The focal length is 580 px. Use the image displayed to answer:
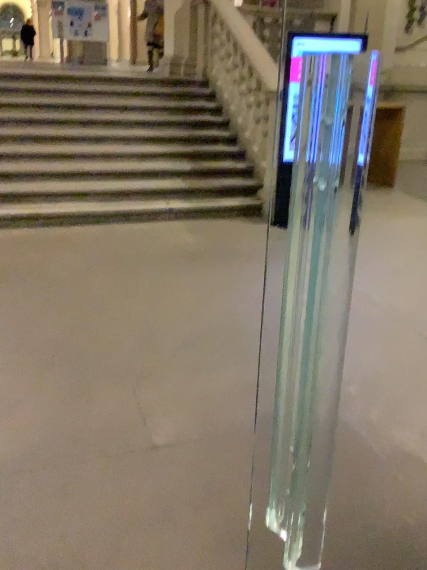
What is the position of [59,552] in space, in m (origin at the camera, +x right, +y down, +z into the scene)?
(-0.50, 0.87, 1.93)

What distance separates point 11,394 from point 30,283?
152cm

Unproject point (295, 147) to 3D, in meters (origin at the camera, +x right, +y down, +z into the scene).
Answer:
(0.17, -0.28, 1.16)

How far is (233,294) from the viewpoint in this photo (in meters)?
4.11

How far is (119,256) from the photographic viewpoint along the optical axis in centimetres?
480

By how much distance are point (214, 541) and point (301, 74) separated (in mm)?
1555

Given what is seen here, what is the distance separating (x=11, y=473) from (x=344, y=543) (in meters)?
1.27

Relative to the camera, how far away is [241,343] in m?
3.42

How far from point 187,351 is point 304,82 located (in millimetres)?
2334

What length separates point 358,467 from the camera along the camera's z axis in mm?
2383

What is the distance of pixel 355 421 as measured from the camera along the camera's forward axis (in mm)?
2711

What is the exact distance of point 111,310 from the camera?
3.79 m

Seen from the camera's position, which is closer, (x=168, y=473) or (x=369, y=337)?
(x=168, y=473)

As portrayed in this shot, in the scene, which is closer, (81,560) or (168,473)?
(81,560)

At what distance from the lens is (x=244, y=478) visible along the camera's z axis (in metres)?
2.29

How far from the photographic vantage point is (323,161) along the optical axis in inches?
44.6

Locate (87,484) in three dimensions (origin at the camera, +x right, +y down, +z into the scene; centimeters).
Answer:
(-48, 75, 224)

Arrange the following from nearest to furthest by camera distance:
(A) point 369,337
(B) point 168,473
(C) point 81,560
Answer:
(C) point 81,560
(B) point 168,473
(A) point 369,337

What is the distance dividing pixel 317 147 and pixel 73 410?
197cm

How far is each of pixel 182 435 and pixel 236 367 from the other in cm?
67

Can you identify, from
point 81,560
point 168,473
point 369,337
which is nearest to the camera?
point 81,560

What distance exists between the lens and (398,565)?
6.30 ft
